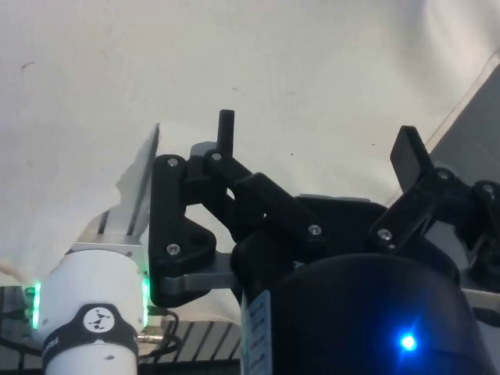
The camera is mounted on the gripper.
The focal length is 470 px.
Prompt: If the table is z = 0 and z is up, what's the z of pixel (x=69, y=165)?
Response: 0 mm

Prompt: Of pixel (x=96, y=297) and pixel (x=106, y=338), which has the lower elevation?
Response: Pixel (x=96, y=297)

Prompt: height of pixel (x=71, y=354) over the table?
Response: 171 mm

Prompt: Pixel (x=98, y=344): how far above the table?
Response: 164 mm

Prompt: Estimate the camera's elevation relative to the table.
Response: 501 mm

